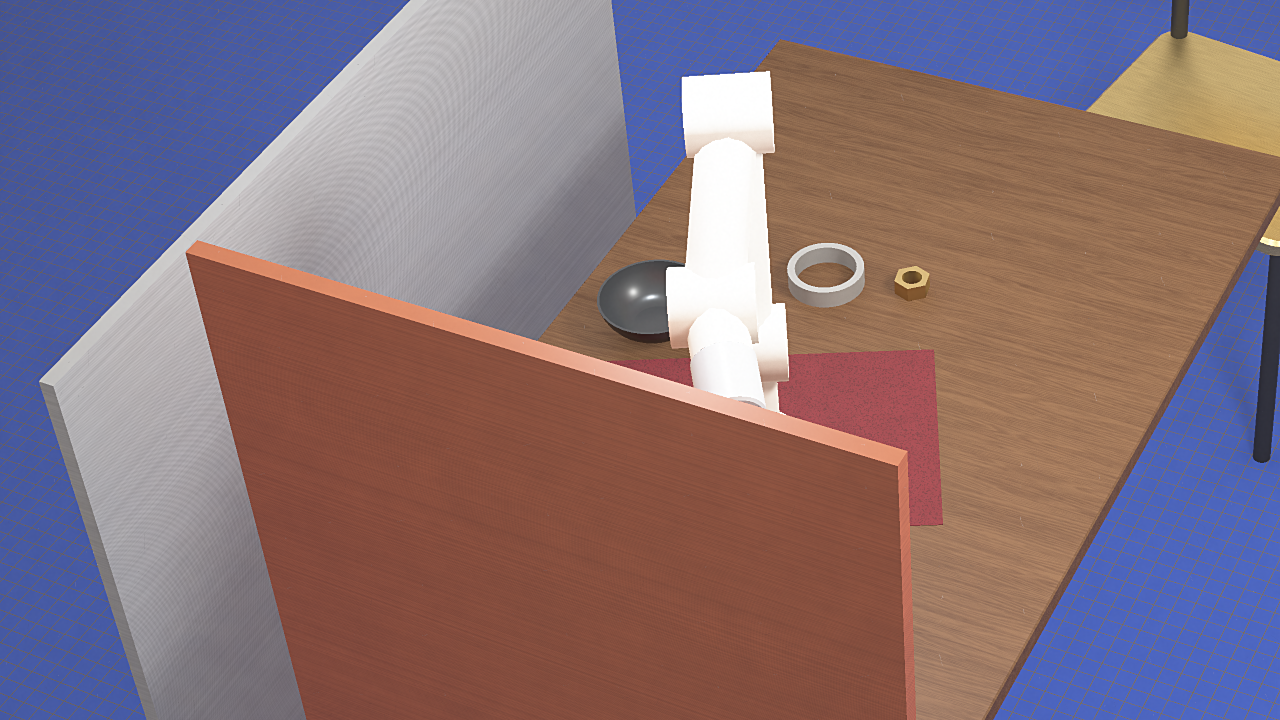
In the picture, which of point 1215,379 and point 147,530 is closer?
point 147,530

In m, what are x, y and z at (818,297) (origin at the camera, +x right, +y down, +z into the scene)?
(0.217, -0.076, 3.326)

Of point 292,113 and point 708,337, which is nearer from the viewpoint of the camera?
point 708,337

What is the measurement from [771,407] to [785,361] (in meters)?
0.09

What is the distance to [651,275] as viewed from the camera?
11.046 ft

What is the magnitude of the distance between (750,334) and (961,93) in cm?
87.0

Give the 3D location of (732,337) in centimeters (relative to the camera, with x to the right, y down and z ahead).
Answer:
(9.6, -2.3, 285.3)

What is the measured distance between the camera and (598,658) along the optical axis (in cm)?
273.5

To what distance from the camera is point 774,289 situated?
3.37m

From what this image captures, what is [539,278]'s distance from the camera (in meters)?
3.91

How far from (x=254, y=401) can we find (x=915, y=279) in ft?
3.13

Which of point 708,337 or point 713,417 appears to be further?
point 708,337

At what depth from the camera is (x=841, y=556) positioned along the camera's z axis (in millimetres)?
2448

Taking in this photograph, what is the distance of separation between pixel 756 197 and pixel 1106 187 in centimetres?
70.4

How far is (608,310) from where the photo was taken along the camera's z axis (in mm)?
3331

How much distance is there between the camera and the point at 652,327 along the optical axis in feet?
10.93

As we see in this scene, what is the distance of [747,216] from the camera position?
2899 mm
